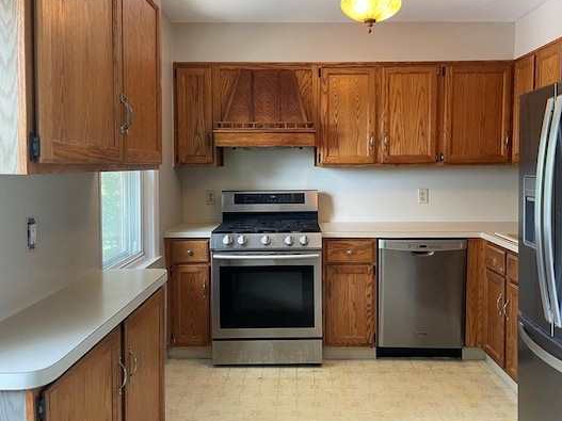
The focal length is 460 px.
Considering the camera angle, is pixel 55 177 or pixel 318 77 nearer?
pixel 55 177

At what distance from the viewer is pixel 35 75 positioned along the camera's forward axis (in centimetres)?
113

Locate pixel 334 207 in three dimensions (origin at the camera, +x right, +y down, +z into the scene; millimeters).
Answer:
(432, -27, 3706)

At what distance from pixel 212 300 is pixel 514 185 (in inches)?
99.4

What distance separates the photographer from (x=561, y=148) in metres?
1.60

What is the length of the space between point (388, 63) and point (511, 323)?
195cm

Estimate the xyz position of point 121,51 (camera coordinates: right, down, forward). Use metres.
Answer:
(-0.59, -0.58, 1.68)

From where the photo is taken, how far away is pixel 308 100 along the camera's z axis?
133 inches

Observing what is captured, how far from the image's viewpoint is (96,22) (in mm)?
1467

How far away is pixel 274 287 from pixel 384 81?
169cm

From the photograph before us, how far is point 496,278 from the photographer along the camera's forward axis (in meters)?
2.88

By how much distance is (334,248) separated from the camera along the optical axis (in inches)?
126

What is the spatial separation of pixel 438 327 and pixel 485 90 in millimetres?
1755

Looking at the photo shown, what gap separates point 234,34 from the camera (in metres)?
3.42

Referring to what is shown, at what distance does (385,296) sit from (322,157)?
1099 mm

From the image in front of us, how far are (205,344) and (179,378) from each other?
31cm

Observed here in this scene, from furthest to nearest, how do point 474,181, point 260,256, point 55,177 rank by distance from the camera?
point 474,181 → point 260,256 → point 55,177

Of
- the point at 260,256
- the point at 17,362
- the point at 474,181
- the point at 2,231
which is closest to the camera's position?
the point at 17,362

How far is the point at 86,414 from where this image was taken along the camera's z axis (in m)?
1.36

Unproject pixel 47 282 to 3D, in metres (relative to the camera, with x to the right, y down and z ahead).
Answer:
(-0.88, 0.27, 1.76)

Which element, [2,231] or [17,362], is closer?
[17,362]

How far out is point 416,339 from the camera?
10.5 ft

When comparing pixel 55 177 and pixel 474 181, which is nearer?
pixel 55 177
